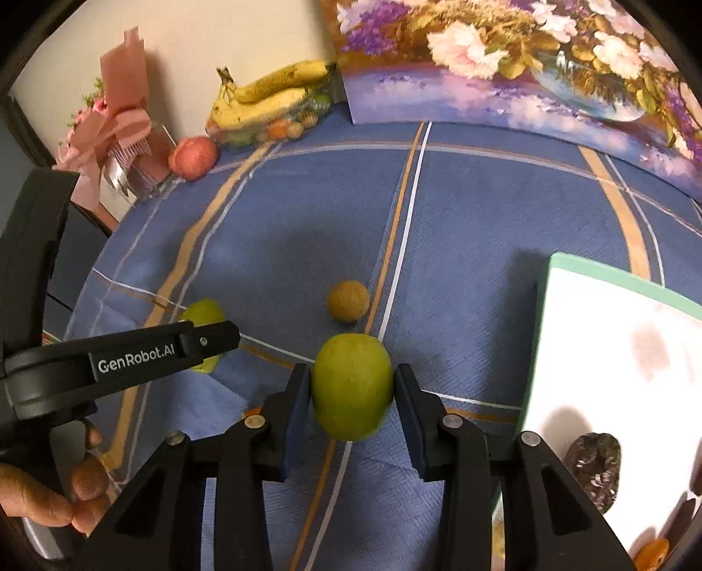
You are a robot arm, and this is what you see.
If objects were handed over in order from the top of the image to the bottom, which of the yellowish fruit seen at (352, 385) or the small pale brown fruit seen at (349, 298) would be handed over last? -> the yellowish fruit
Scanning this photo from bottom to top, which of the yellowish fruit seen at (352, 385) or the small pale brown fruit seen at (349, 298) do you reach last? -> the small pale brown fruit
If the lens is focused on the small pale brown fruit seen at (349, 298), should I tell the photographer to turn the focus nearer or farther to sharpen the yellowish fruit seen at (352, 385)? -> nearer
